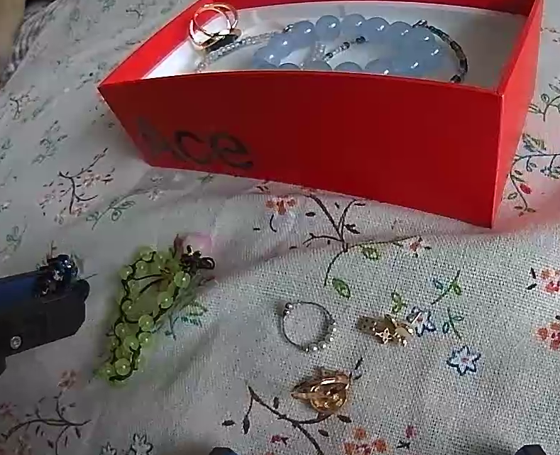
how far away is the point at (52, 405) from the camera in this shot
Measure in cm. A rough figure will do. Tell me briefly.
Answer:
15cm, roughly.
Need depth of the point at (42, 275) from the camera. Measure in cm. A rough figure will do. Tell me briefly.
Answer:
18cm from the camera.
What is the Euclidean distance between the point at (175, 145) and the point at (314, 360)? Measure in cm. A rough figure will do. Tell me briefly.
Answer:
About 12cm.
